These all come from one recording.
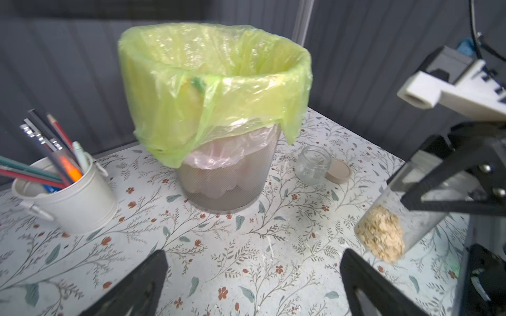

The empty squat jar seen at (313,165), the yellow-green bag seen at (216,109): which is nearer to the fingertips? yellow-green bag
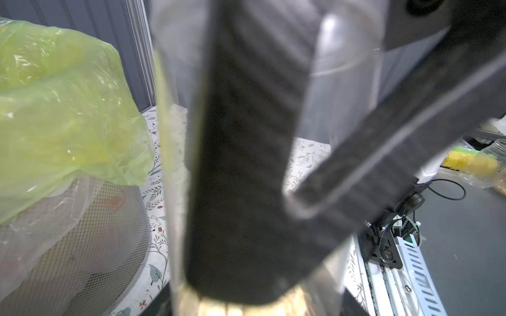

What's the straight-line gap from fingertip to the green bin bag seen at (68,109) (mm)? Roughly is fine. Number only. 149
